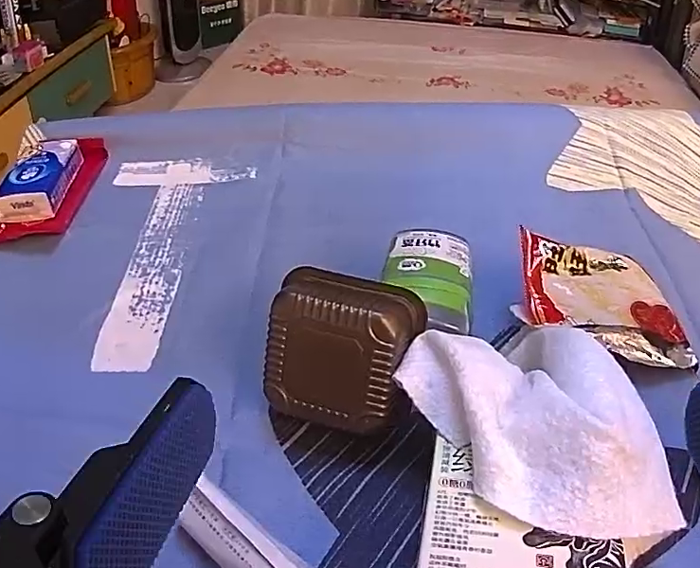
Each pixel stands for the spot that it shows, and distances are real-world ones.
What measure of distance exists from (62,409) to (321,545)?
15.5cm

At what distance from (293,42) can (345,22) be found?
1.100ft

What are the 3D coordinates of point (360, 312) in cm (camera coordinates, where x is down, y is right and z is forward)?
(1.2, 0.4, 24.1)

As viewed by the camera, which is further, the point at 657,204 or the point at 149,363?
the point at 657,204

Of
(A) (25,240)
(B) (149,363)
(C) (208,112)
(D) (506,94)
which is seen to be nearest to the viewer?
(B) (149,363)

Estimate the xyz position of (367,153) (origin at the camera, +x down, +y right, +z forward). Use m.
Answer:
(-0.100, 0.012, 0.445)

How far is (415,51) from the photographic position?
203.3 centimetres

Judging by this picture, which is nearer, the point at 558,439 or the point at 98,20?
the point at 558,439

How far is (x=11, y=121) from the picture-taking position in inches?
58.96

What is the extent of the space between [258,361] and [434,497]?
13.9 cm

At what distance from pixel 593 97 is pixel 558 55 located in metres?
0.396

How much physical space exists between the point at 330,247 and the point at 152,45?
2230 mm

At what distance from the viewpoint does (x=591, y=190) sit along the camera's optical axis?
415 mm

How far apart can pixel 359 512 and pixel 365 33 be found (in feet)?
7.448

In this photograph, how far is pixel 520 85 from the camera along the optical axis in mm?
1802

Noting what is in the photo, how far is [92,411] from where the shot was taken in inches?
11.13

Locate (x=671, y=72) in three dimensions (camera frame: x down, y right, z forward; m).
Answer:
(-0.829, 1.253, 1.941)

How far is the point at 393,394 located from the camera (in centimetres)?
24.3

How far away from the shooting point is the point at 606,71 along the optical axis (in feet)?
6.319

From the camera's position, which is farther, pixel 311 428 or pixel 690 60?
pixel 690 60

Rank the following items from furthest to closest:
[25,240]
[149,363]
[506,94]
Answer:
1. [506,94]
2. [25,240]
3. [149,363]

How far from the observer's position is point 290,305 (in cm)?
24.9

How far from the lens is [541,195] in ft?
1.346
